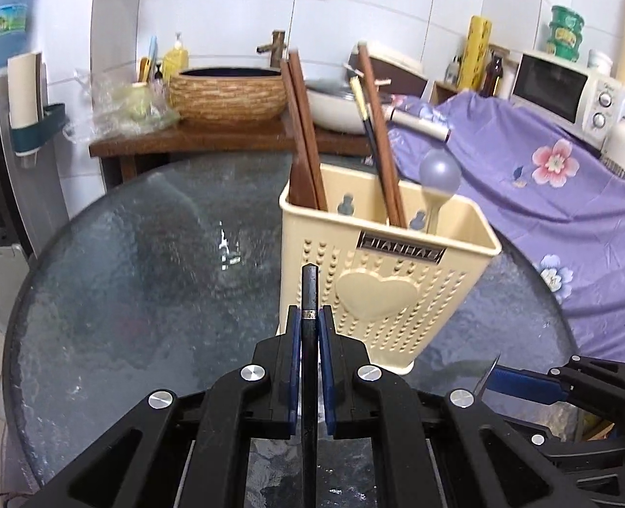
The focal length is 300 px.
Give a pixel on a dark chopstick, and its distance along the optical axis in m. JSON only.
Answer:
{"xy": [369, 127], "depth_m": 0.199}

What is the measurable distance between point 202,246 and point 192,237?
0.03 metres

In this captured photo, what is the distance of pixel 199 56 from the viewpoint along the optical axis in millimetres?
879

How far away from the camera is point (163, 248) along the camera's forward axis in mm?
350

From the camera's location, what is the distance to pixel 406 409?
65 mm

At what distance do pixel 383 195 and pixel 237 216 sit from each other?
270 millimetres

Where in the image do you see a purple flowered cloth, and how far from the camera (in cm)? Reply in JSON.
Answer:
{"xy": [552, 195], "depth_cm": 63.2}

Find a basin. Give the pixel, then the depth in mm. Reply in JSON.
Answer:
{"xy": [230, 93], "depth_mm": 647}

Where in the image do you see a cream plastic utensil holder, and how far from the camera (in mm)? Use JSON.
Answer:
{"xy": [382, 283], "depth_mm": 189}

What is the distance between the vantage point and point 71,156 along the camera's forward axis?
63.6cm

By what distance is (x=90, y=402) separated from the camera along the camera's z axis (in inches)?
7.22

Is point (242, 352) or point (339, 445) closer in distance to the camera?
point (339, 445)

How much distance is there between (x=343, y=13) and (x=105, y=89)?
35.24 inches

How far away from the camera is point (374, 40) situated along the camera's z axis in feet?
3.22

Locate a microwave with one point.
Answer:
[567,93]

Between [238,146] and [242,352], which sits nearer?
[242,352]

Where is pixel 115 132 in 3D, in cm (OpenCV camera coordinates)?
(-53.0, -32.0, 63.2)

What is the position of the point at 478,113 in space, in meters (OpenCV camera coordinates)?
(0.620, -0.509, 0.902)

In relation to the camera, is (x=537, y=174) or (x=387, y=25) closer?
(x=537, y=174)

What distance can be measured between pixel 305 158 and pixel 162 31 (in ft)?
3.53

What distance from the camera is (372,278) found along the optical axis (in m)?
0.19

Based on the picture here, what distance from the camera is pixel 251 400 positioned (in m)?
0.07

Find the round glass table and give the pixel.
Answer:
[137,273]
